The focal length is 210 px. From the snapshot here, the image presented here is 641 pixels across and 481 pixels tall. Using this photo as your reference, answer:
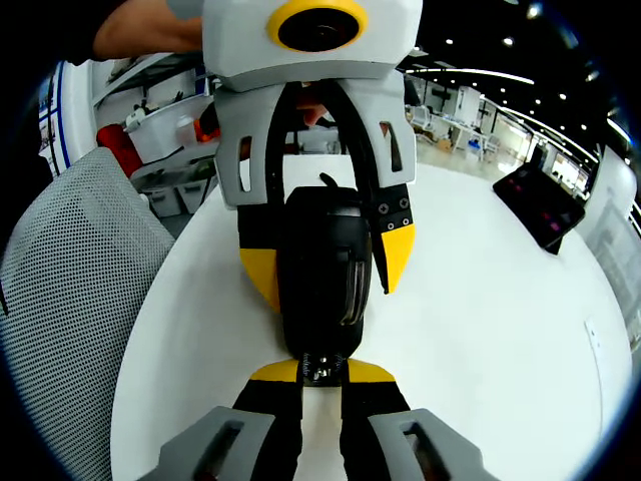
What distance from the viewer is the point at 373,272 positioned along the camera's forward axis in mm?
187

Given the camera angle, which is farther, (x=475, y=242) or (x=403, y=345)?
(x=475, y=242)

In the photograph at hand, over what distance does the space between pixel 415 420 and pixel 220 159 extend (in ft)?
0.44

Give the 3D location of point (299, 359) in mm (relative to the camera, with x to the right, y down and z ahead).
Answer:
(-14, 63, 118)

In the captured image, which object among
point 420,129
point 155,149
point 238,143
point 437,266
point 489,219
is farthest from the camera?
point 420,129

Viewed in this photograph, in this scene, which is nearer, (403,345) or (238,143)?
(238,143)

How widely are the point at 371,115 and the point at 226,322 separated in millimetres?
165

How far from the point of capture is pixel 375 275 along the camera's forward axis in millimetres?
185

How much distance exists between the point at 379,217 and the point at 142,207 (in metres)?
0.26

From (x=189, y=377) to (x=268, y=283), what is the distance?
0.310ft

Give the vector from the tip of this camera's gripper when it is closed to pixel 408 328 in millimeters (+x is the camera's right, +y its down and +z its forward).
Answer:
(61, -6, 20)

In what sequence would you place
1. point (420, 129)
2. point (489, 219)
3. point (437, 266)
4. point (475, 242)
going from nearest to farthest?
point (437, 266) → point (475, 242) → point (489, 219) → point (420, 129)

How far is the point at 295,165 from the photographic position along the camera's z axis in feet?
1.25

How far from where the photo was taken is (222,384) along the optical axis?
4.36 inches

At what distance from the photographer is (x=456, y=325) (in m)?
0.14

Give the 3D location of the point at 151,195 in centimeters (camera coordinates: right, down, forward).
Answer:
(-116.0, -40.0, 105.3)

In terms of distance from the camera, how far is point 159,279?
0.17 meters

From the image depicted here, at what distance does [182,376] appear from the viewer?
0.357 feet

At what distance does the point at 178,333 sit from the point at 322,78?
19.3 centimetres

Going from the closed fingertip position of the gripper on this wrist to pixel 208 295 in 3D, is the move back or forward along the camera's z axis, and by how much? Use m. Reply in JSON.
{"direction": "forward", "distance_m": 0.036}

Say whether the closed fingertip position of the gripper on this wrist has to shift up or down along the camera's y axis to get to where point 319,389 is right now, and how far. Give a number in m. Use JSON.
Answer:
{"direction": "down", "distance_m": 0.023}

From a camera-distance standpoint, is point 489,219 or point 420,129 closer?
point 489,219

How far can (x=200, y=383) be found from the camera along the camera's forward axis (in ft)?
0.35

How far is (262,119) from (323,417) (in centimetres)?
16.6

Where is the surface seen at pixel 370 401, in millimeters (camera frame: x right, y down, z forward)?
(18, 55, 64)

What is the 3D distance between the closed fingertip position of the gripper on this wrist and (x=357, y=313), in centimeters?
4.4

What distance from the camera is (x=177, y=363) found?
0.12 m
